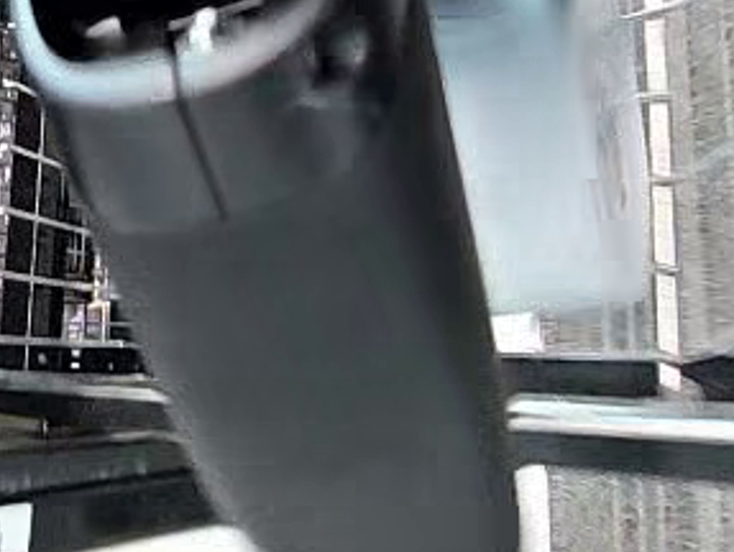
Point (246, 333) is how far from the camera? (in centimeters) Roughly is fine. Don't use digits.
Six centimetres
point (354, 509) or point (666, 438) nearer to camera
Point (354, 509)
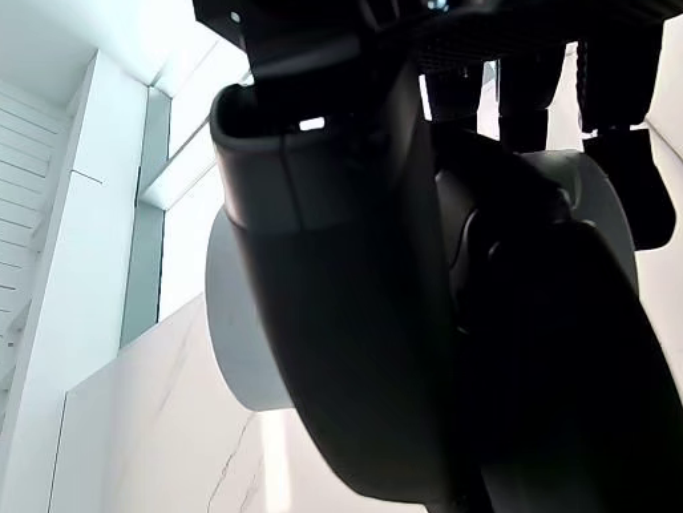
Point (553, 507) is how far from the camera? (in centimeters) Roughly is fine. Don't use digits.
Five centimetres
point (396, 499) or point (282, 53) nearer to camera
Point (282, 53)
